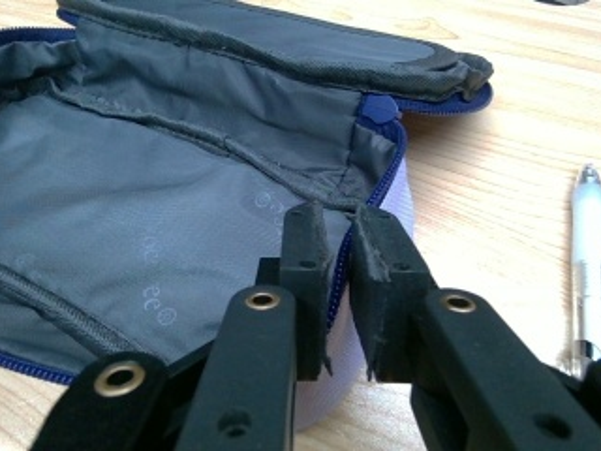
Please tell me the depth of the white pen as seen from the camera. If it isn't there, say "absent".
Close to 14.0 cm.
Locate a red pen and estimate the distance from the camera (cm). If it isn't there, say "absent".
absent
